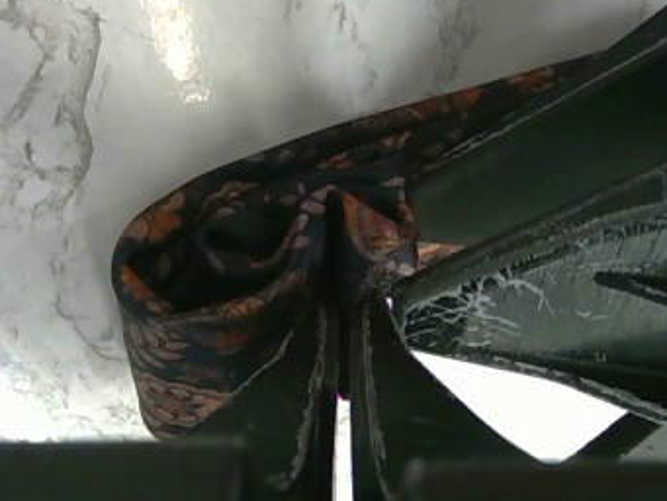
- How far off is the spot at pixel x=358, y=182 from whoever took this picture (centimetres)?
- 13.9 cm
- Length of the straight line joining the spot at pixel x=425, y=116 and the spot at pixel x=331, y=71 (centimetres)?
- 2.6 cm
- depth from camera for the spot at pixel x=83, y=394
Report lengths in centimetres.
- 15.2 cm
- Give me the depth of the spot at pixel x=75, y=16. Report lengths in centimetres.
- 10.9 cm
- Estimate the camera's range to the spot at pixel x=169, y=4. Report lengths in centimetres.
- 11.5 cm
- Which is at a greater distance from the camera, the spot at pixel x=425, y=116 or the spot at pixel x=261, y=28?
- the spot at pixel x=425, y=116
